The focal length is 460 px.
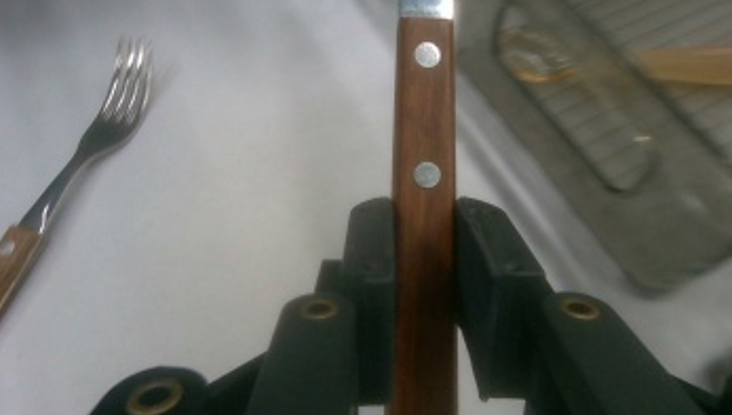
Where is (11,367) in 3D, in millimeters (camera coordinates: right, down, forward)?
(-135, 61, 180)

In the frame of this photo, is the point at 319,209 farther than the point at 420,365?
Yes

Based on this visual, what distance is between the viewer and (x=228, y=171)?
0.214m

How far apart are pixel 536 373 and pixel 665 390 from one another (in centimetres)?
2.0

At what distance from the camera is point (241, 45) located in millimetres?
250

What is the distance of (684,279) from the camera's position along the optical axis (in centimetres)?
15.6

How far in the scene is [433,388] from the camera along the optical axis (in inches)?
3.41

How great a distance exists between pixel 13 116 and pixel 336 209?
0.176 metres

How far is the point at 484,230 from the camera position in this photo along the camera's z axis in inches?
3.20

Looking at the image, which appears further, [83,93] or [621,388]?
[83,93]

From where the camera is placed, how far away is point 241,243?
0.646 feet

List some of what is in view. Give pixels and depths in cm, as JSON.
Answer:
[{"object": "knife", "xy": [422, 213], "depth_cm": 8.9}]

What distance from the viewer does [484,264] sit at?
7.4cm

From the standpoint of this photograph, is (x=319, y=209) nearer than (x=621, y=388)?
No

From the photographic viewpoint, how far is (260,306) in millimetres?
184

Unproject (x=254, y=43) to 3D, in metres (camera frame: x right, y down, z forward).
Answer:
(-0.060, -0.089, 0.250)

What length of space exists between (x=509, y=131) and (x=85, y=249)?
195mm

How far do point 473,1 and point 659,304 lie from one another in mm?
143
